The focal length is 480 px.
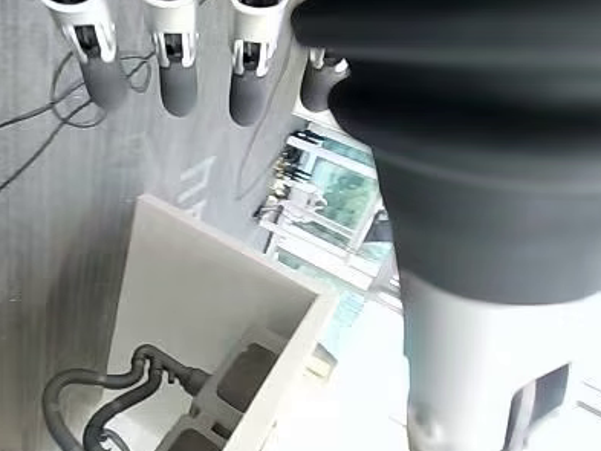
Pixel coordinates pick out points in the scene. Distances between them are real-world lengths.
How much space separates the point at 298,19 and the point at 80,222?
1.397 meters

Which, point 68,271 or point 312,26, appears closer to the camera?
point 312,26

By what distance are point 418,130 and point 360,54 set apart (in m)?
0.013

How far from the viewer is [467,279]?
3.04 inches

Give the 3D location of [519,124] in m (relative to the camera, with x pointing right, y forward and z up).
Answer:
(0.026, 0.059, 0.012)

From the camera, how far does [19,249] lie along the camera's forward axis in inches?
43.67

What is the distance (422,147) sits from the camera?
0.217 feet

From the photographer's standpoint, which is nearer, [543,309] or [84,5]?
[543,309]

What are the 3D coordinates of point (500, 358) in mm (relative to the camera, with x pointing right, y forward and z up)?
(34, 87, -23)

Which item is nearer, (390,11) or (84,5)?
(390,11)

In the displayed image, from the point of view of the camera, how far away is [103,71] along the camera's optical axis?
0.143 metres

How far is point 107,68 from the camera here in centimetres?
14.4

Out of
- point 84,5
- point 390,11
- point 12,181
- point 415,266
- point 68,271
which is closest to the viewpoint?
point 390,11

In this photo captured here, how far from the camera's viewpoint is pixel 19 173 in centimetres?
97.8

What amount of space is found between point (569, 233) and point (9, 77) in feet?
3.271

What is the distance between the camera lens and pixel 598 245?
0.230 ft

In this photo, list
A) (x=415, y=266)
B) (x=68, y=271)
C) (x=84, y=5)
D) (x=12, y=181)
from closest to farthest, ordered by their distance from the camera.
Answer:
1. (x=415, y=266)
2. (x=84, y=5)
3. (x=12, y=181)
4. (x=68, y=271)

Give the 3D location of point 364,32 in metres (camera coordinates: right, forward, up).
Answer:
(0.008, 0.063, 0.025)

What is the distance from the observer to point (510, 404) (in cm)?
9.9

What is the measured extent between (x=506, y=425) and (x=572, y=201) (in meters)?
0.059

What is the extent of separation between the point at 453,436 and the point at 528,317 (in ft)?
0.124

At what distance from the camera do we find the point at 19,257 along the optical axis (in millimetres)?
1122

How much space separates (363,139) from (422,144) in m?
0.012
